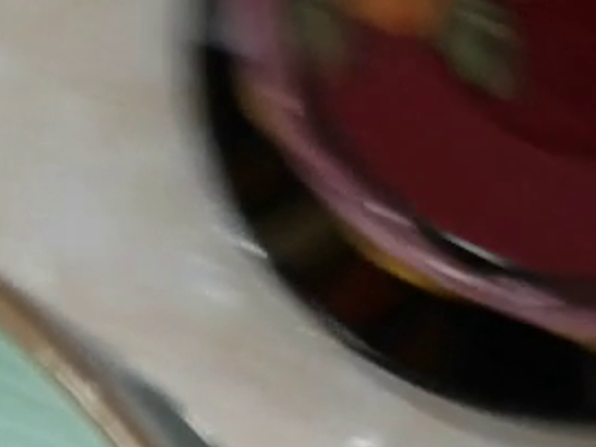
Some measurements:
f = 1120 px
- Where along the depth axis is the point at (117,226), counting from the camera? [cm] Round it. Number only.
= 31
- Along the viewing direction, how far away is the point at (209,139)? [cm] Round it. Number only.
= 28
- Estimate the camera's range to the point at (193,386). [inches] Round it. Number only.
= 12
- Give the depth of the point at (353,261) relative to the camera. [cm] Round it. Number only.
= 27
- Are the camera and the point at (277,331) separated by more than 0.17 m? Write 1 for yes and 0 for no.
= 1
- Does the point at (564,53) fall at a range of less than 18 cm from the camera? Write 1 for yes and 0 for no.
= 0
